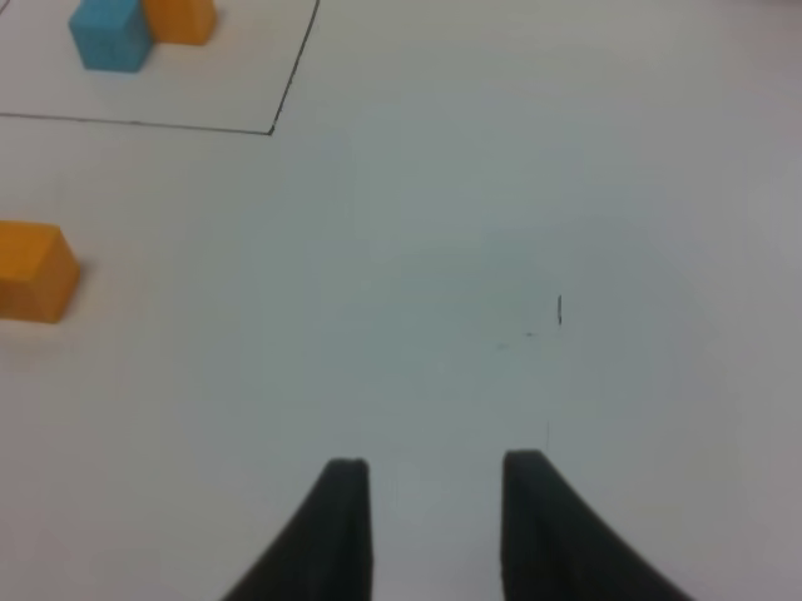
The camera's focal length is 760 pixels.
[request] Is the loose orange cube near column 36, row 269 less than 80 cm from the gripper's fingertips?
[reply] yes
